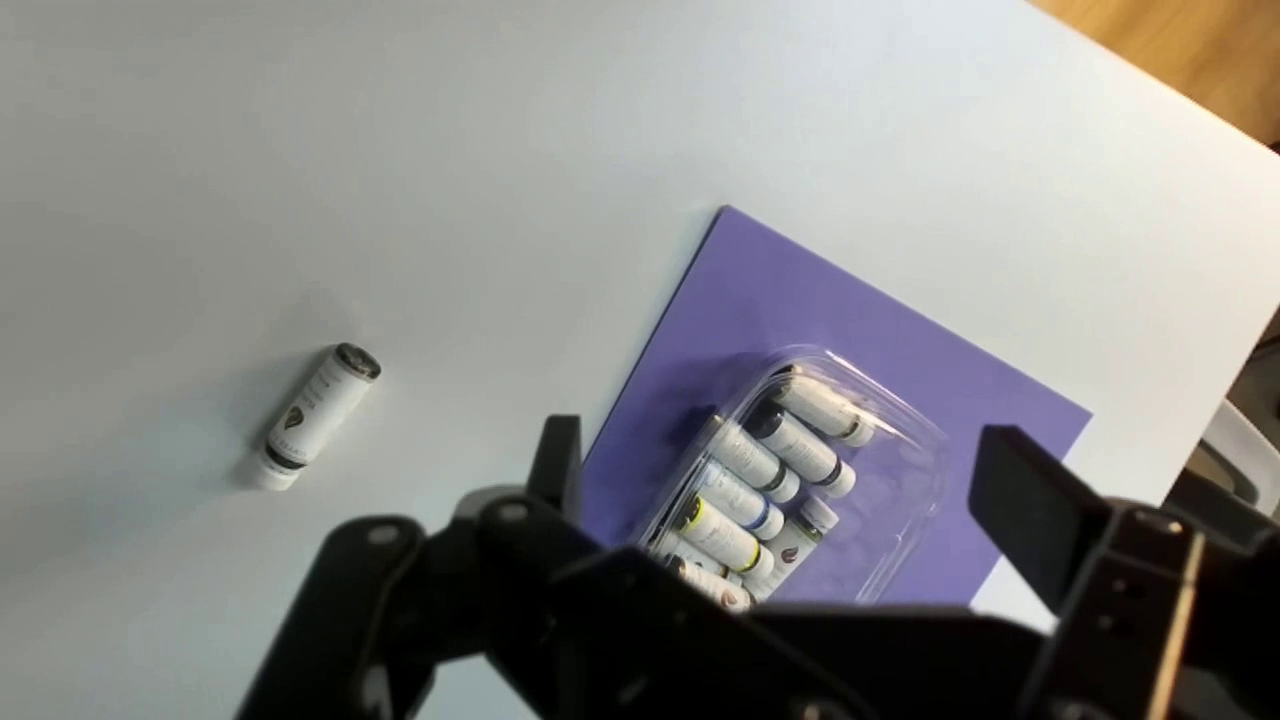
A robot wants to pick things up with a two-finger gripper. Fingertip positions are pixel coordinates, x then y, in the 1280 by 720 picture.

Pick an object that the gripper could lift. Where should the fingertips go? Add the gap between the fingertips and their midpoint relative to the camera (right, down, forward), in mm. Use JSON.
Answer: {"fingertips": [[273, 385], [355, 433]], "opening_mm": 45, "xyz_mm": [-163, 23, 365]}

